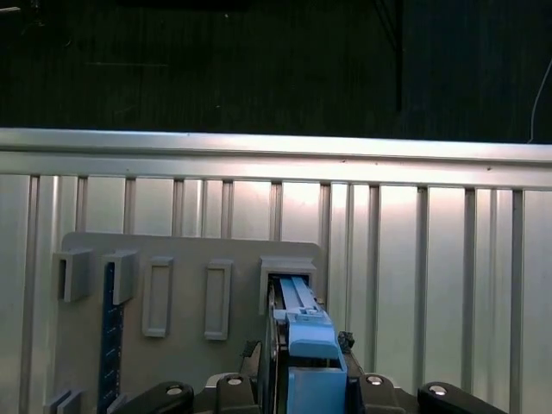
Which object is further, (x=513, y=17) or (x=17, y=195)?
(x=513, y=17)

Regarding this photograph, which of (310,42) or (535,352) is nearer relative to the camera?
(535,352)

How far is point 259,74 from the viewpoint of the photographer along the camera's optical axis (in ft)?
3.573

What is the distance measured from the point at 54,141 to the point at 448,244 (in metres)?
0.331

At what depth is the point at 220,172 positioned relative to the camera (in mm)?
277

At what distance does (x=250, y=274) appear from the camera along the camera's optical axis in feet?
0.878

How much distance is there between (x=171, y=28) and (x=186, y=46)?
7.8 cm

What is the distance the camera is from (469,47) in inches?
43.38

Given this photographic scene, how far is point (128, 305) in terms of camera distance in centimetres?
26.6

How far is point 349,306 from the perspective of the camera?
10.89 inches

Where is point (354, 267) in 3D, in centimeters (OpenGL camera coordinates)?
(6.5, -4.5, -27.7)

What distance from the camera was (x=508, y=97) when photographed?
3.598 ft

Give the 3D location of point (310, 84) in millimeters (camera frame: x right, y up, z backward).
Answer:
(112, 405, -1089)

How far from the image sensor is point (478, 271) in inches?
10.94

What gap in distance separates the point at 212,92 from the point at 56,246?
910 mm

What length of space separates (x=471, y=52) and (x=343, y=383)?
1.297m

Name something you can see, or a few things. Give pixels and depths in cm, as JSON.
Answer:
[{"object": "plate", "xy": [185, 246], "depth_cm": 26.8}]
